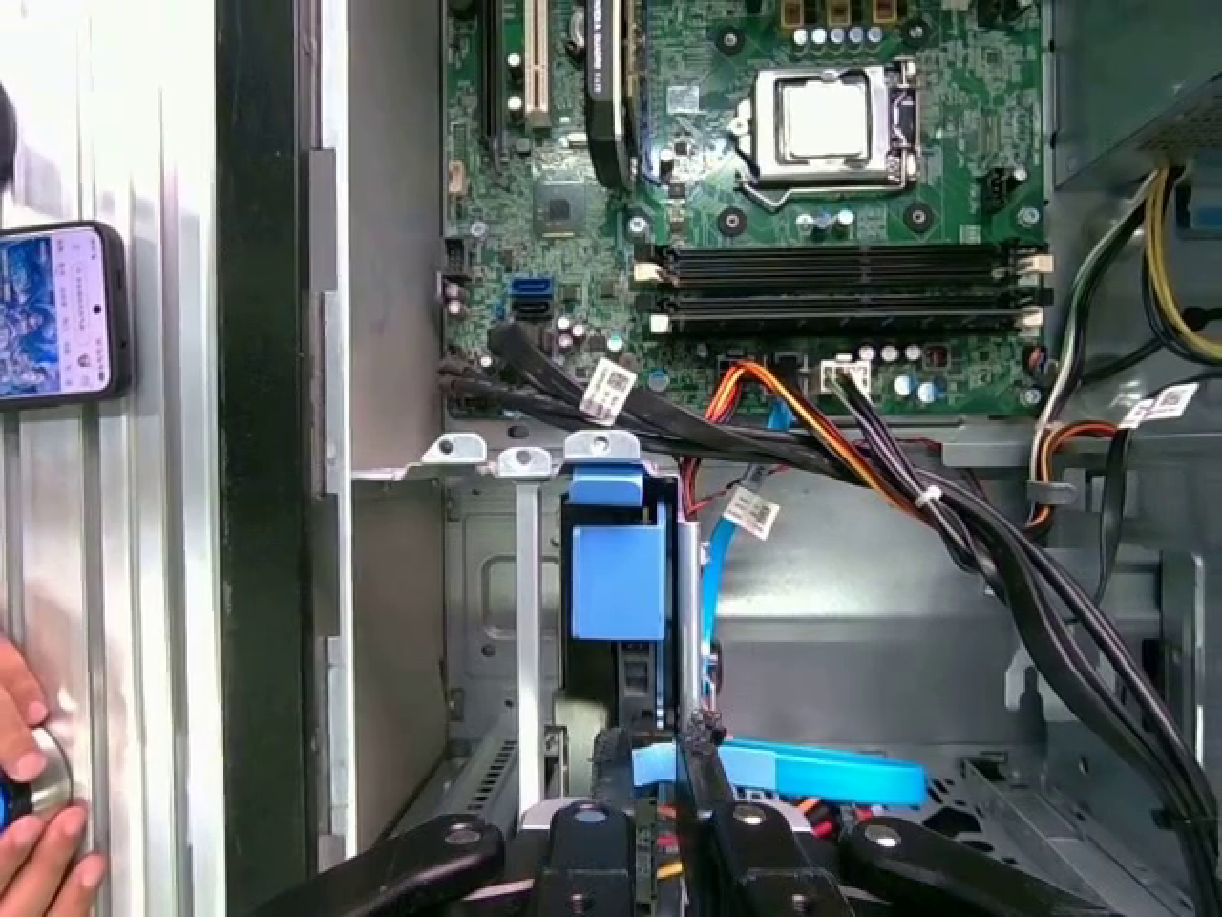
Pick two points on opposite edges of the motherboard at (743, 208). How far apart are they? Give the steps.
Actual size ≈ 24.2 cm
Edge pixels: (447, 208), (1043, 208)
Apparent size = 1043 - 447 = 596 px
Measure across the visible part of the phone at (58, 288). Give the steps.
Actual size ≈ 7.8 cm
Edge pixels: (54, 225), (67, 403)
Apparent size = √((67 - 54)² + (403 - 225)²) = 178 px
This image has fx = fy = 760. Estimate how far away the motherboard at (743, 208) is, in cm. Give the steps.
Depth = focal length · actual size / apparent size = 760 · 24.2 / 596 = 30.9 cm
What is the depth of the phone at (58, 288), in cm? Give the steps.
Depth = focal length · actual size / apparent size = 760 · 7.8 / 178 = 33.3 cm
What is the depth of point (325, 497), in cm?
16.5
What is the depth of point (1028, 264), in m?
0.285
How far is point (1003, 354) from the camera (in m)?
0.303
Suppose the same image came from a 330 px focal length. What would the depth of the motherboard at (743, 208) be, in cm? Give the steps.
Depth = focal length · actual size / apparent size = 330 · 24.2 / 596 = 13.4 cm
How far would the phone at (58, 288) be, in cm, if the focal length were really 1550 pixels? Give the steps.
Depth = focal length · actual size / apparent size = 1550 · 7.8 / 178 = 67.9 cm
